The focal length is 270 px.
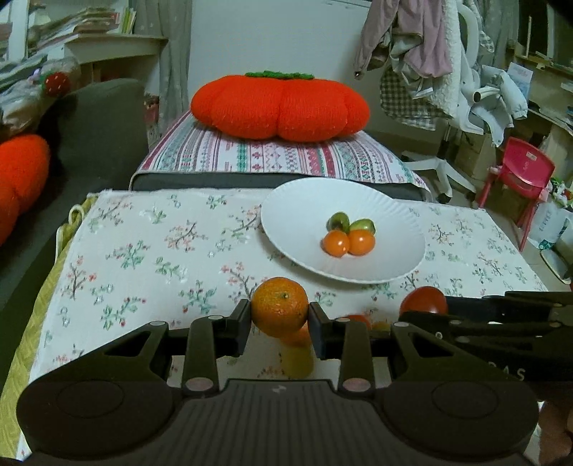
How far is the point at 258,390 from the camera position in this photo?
6.0 centimetres

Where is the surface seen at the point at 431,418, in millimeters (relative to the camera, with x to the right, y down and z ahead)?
(34, 38, 43)

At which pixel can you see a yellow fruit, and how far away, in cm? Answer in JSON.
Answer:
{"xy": [297, 360], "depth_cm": 21.2}

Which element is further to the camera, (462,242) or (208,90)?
(208,90)

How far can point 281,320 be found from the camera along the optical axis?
14.2cm

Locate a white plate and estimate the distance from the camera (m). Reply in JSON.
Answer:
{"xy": [297, 204], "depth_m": 0.368}

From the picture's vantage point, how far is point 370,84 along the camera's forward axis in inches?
61.56

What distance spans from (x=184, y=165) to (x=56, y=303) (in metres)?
0.29

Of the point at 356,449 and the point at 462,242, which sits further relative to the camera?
the point at 462,242

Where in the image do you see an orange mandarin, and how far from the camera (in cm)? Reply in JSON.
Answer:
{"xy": [279, 307], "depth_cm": 14.3}

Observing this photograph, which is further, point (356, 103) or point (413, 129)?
point (413, 129)

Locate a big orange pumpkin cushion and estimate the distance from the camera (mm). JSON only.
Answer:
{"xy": [279, 106], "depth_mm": 398}

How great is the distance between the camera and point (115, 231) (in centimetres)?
30.4

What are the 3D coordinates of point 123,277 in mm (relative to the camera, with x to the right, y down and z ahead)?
(-176, 36, 265)

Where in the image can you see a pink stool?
[519, 172]

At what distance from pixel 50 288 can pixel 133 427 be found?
0.30 m

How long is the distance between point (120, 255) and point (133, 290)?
0.198ft

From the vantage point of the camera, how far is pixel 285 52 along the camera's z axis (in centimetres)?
145.7

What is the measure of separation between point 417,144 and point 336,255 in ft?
6.51

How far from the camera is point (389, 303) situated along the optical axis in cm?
27.7

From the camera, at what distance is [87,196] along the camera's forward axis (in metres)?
0.34

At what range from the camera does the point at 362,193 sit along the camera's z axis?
0.39 metres
